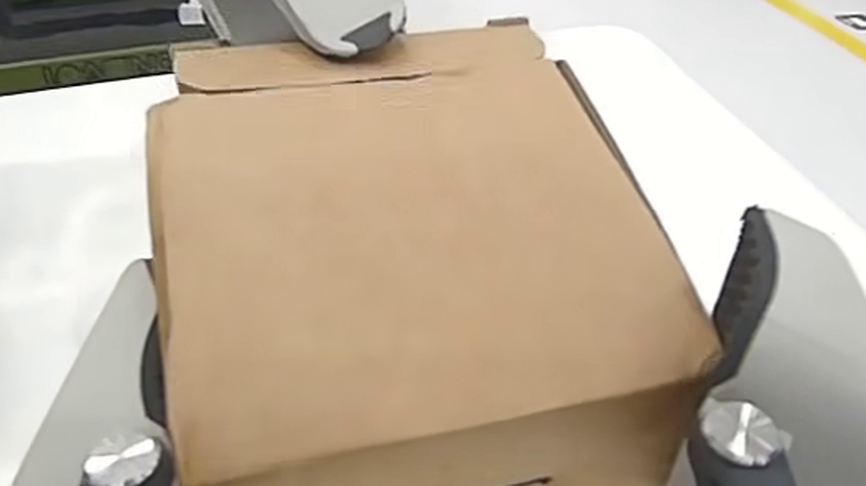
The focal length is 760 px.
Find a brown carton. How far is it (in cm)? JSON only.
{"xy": [436, 339], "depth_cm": 10.3}
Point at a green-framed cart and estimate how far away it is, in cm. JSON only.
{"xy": [94, 52], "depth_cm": 99.4}
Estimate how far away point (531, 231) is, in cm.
11.4
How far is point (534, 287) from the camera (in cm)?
10.8
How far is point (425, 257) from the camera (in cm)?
11.0
